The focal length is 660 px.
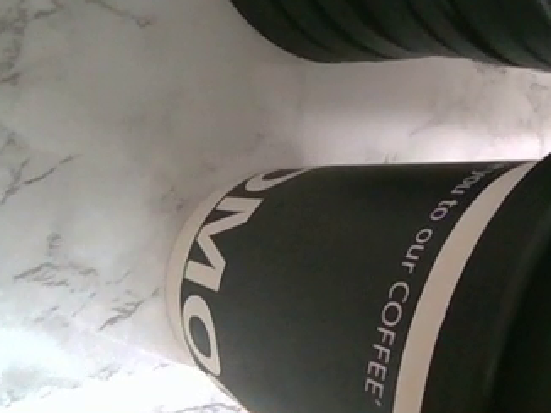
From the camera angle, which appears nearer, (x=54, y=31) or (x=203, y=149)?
(x=54, y=31)

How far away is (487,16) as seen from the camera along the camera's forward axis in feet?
0.396

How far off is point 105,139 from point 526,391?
114 mm

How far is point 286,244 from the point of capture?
5.44 inches

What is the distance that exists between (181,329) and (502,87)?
161 mm

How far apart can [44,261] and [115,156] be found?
29 mm

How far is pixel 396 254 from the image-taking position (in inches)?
4.39

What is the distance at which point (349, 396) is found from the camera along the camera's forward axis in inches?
4.36

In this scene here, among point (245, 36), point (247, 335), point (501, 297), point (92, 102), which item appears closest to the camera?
point (501, 297)

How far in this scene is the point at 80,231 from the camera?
0.540 feet

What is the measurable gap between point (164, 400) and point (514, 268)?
0.120 m

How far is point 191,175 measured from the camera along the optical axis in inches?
7.10

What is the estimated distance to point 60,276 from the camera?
0.163m

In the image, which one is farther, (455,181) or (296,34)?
(296,34)

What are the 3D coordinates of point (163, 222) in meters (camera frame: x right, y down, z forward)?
(-0.028, 0.004, 0.177)

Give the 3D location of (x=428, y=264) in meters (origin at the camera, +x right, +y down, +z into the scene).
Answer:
(0.025, 0.009, 0.104)

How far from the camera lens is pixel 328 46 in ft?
0.580

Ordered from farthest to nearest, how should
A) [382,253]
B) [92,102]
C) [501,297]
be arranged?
[92,102] > [382,253] > [501,297]

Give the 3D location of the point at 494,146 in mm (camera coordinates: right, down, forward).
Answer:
(88, -24, 258)

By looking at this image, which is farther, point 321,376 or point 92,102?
point 92,102

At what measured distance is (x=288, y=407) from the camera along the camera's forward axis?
0.426 ft

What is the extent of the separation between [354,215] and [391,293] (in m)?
0.025
